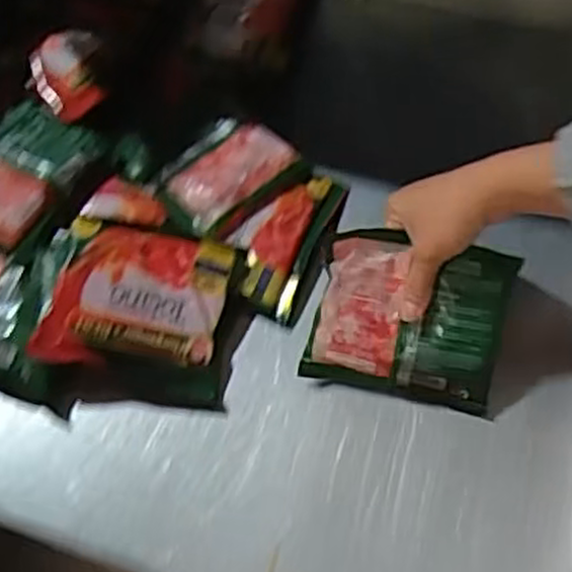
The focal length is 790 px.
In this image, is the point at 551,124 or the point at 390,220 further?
the point at 551,124

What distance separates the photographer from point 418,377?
0.615 meters

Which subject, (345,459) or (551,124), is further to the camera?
(551,124)

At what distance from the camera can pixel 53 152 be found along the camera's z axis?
27.54 inches

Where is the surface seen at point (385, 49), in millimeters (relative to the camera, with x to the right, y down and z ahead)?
(101, -241, 782)

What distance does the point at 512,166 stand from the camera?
0.508 metres

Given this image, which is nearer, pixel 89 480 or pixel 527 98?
pixel 89 480

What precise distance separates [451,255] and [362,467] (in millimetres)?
187

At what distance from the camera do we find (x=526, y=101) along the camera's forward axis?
76.8 cm

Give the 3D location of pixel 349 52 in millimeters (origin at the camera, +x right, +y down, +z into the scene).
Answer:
(65, -237, 781)

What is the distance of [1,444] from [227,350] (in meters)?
0.192

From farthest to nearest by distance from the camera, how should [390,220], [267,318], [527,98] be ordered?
1. [527,98]
2. [267,318]
3. [390,220]

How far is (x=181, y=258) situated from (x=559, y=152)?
313 mm

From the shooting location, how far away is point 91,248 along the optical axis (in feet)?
2.100

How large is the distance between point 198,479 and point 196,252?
0.593 feet

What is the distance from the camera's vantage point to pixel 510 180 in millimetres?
505

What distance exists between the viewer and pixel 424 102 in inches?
31.06

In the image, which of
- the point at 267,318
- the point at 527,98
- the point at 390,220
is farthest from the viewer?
the point at 527,98

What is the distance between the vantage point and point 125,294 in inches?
25.10

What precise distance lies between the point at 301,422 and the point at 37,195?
0.294m

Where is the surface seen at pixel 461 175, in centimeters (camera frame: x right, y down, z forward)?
(12.2, -7.7, 54.0)

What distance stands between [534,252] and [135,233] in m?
0.354

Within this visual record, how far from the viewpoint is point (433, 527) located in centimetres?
61.4
